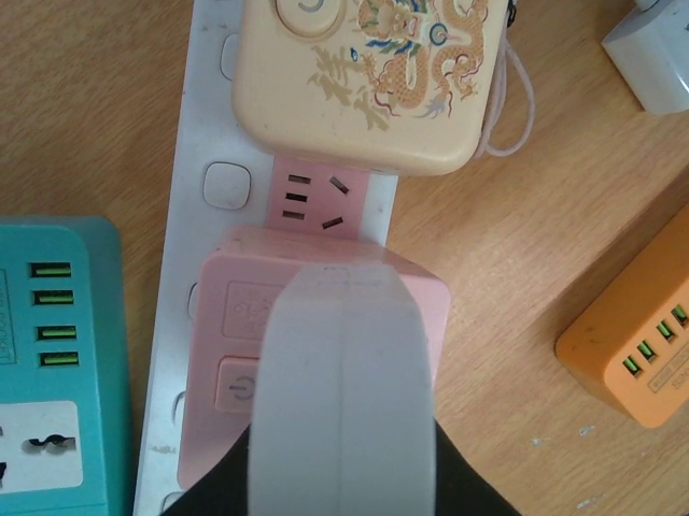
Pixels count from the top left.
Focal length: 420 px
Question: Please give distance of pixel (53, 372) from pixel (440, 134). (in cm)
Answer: 14.7cm

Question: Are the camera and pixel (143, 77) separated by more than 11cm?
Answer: yep

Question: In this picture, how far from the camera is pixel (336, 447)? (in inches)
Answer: 2.0in

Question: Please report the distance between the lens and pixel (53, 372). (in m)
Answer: 0.143m

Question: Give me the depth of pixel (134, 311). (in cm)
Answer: 17.3cm

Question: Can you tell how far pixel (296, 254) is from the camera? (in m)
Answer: 0.102m

